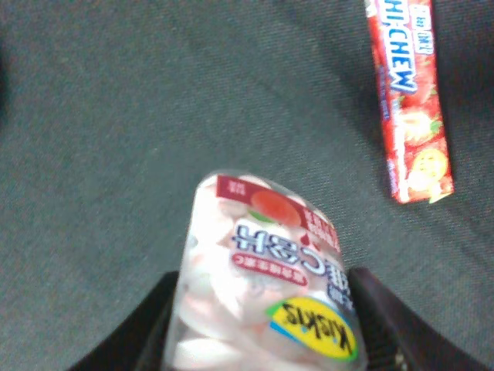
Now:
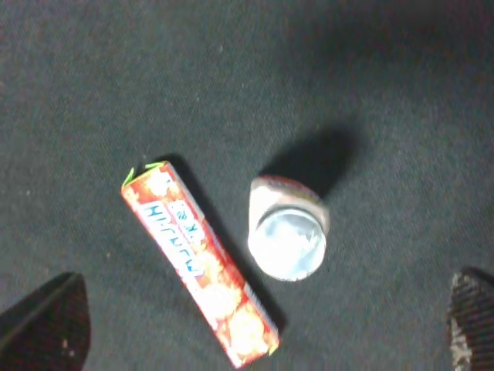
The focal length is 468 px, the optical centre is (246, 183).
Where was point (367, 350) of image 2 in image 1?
out of view
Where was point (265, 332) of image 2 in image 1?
[445, 176]
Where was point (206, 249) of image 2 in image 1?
[429, 66]
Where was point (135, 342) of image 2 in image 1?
[299, 150]
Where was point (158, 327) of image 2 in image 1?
[329, 142]
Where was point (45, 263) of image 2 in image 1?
[242, 37]
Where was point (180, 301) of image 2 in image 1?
[361, 122]
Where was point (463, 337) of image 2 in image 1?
on the gripper
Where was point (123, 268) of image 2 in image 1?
[319, 68]
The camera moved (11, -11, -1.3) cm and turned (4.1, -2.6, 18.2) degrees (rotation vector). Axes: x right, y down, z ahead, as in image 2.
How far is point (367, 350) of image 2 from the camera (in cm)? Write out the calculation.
Same point in image 1: out of view, so can't triangulate
Depth by eye: about 29.2 cm
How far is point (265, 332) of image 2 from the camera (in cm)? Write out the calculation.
Same point in image 1: (445, 176)
Lens distortion: small
With the camera's turn undone = (445, 176) rotated by (-4.1, 2.6, -18.2) degrees = (462, 143)
Parallax in x = 462 - 265 = 197 px
Pixels from centre = 462 - 246 = 216 px
Depth = (focal length * move right - pixels from centre * move ahead) / parallax = (468 * 11 - 216 * (-1.3)) / 197 = (5148 - (-280.8)) / 197 = 5428.8 / 197 = 27.6 cm
